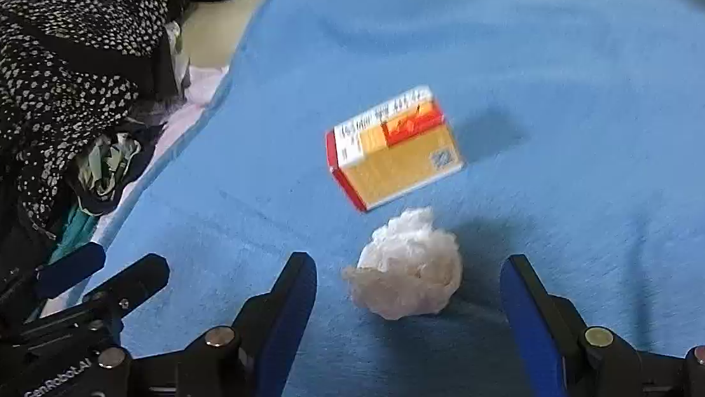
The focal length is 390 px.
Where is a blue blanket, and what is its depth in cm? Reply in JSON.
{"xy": [621, 120], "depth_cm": 24.9}
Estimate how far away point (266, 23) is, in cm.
56.2
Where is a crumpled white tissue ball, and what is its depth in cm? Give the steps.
Pixel: (408, 264)
Edges: (368, 310), (449, 231)
Size in pixels = √((449 - 368)² + (310 - 231)²) = 113 px
Physical size ≈ 5.6 cm
Distance = focal length × physical size / size in pixels = 390 × 5.6 / 113 = 19.3 cm
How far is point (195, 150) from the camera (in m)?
0.437
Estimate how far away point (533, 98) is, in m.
0.300
